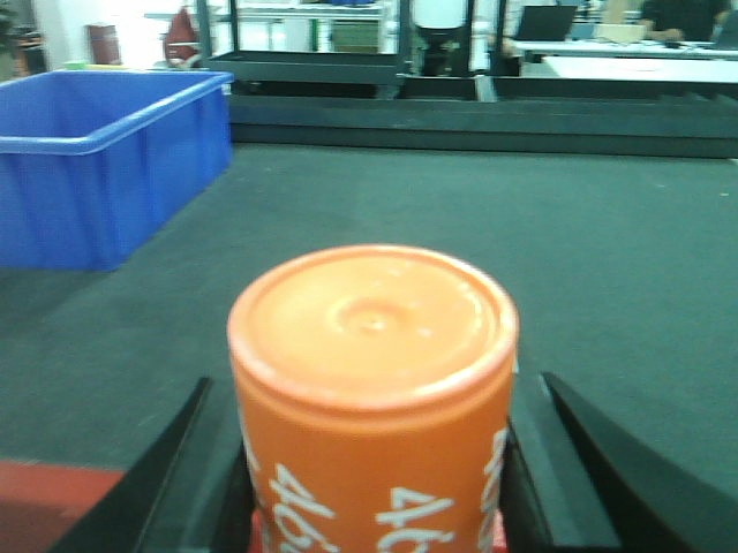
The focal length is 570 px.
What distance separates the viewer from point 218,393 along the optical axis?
108mm

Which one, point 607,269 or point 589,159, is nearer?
point 607,269

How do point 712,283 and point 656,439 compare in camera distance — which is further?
point 712,283

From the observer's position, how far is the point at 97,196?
0.676 m

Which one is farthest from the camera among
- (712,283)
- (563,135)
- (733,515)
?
(563,135)

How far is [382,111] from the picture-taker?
3.877ft

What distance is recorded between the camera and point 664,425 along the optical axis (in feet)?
1.585

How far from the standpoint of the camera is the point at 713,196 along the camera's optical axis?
94.6cm

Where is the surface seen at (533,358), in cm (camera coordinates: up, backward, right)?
(-10.0, -56.5, 16.2)

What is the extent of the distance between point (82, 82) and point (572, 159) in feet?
3.013

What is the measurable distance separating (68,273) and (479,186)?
649mm

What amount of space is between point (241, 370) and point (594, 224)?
0.853 metres

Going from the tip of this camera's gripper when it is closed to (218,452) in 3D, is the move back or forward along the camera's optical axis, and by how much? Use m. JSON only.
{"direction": "back", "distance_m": 0.020}

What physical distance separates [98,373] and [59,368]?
0.042 meters

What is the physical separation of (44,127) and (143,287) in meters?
0.508

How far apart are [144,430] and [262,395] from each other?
451 millimetres

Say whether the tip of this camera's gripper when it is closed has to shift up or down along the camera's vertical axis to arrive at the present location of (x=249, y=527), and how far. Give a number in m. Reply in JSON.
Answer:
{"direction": "down", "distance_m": 0.019}

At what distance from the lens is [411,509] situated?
8.4 centimetres

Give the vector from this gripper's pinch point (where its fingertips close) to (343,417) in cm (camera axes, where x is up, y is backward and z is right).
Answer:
(0.9, 4.5, -0.3)

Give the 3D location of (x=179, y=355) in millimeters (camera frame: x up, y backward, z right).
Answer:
(-98, -571, -187)

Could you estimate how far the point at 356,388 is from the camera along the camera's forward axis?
3.04 inches

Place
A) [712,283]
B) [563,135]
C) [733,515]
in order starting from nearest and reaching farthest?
[733,515]
[712,283]
[563,135]

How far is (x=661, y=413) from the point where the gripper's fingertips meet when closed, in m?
0.463

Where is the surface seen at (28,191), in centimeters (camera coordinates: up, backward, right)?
(7.6, -67.3, -39.5)

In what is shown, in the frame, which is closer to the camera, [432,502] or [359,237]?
[432,502]

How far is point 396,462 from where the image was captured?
0.079m

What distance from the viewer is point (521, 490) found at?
0.112 meters
